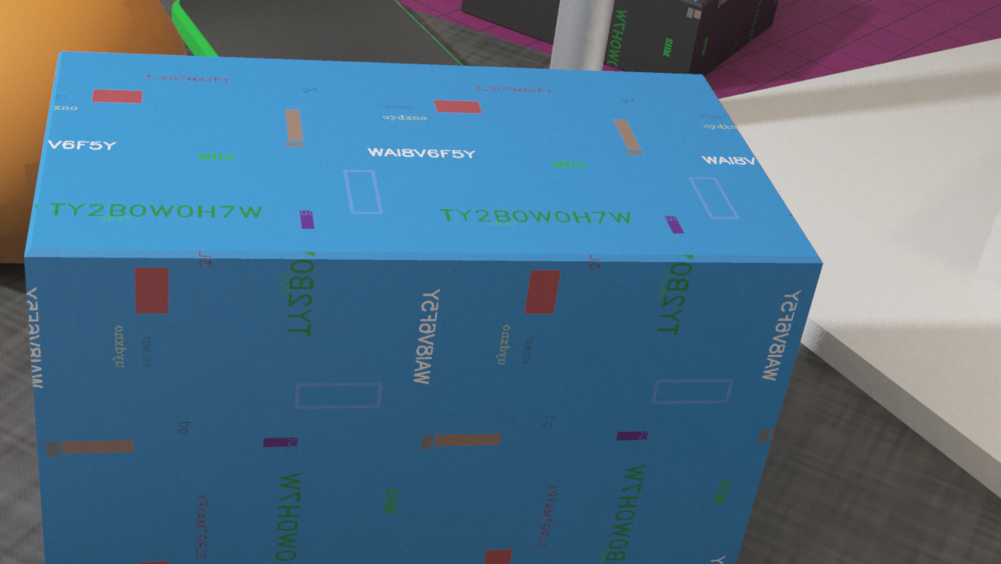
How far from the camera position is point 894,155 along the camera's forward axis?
409 mm

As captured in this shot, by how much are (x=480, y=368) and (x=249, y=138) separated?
53mm

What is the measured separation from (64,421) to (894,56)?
34.9 cm

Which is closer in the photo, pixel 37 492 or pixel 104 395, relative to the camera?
pixel 104 395

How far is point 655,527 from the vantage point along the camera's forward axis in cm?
25.4

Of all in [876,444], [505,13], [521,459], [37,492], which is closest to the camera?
[521,459]

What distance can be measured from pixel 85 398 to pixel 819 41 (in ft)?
1.11

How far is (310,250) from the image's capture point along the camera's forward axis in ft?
0.69

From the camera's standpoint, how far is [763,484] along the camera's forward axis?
0.964 ft

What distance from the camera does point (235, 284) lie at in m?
0.21

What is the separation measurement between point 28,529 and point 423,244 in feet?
0.32

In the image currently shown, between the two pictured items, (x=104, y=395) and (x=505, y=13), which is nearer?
(x=104, y=395)

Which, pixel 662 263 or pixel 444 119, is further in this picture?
pixel 444 119

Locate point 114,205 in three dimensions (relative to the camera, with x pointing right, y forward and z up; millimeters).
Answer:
(-57, 215, 11)

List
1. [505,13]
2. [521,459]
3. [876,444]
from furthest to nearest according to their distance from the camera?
[505,13]
[876,444]
[521,459]

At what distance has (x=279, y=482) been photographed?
0.23 metres

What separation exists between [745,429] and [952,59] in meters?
0.27

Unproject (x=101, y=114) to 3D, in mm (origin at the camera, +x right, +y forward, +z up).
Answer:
(-65, 237, 27)

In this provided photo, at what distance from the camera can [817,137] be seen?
412mm

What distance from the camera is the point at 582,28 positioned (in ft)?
1.22

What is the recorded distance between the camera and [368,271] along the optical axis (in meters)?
0.21

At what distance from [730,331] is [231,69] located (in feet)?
0.32

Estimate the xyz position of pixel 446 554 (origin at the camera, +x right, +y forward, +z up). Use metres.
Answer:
(-0.009, 0.249, -0.047)
